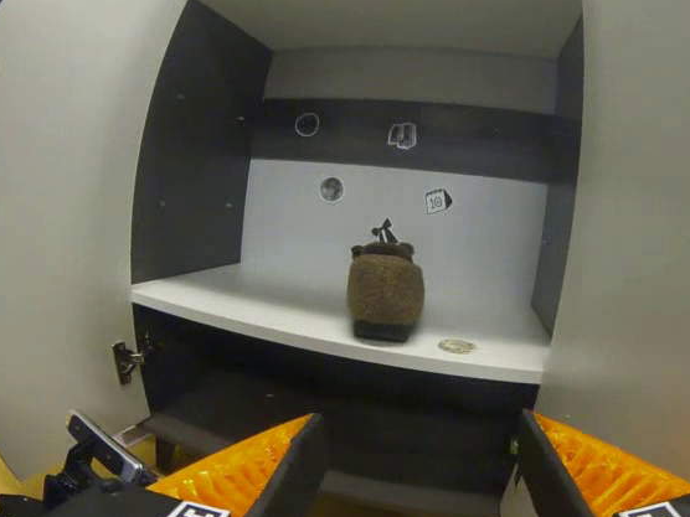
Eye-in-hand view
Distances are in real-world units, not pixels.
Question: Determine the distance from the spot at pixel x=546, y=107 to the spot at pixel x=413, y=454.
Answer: Just about 58.7 centimetres.

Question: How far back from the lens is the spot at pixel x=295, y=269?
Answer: About 67.4 centimetres.

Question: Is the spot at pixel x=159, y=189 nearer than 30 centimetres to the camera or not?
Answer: Nope.

